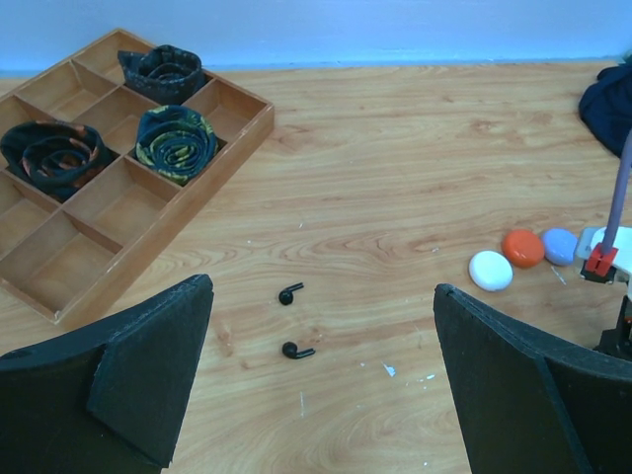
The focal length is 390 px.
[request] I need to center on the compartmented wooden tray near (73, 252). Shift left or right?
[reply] left
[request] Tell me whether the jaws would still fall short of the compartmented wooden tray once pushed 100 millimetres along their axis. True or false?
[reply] true
